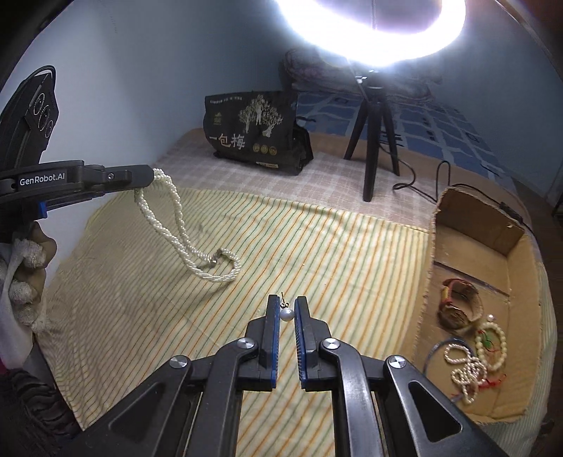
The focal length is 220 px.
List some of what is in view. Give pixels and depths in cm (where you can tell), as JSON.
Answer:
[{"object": "watch", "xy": [457, 309], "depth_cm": 15.7}, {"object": "twisted pearl necklace", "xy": [183, 225]}, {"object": "striped cloth", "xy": [317, 245], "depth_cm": 26.5}, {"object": "cardboard box", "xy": [506, 245]}, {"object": "pearl earring", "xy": [286, 314], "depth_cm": 11.6}]

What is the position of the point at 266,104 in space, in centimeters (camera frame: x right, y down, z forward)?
(-2.9, -23.6, 31.0)

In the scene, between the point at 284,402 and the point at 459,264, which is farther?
the point at 459,264

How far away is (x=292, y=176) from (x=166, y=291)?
275mm

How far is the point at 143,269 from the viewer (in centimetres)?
27.1

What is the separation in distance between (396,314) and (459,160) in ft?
1.684

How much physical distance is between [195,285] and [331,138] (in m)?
0.426

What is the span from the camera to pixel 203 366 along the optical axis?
6.8cm

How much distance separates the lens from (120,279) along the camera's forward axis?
26.3 cm

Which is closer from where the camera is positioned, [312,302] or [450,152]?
[312,302]

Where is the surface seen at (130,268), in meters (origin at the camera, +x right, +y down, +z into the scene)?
(-0.238, 0.037, 0.275)

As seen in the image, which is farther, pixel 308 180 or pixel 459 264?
pixel 308 180

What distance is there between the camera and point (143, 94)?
37.6 centimetres

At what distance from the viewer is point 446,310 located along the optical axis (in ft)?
0.551

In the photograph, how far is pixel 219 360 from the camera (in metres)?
0.068

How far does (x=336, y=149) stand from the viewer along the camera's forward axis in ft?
1.386

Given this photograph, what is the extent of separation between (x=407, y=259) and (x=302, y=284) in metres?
0.134

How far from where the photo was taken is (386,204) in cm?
30.3
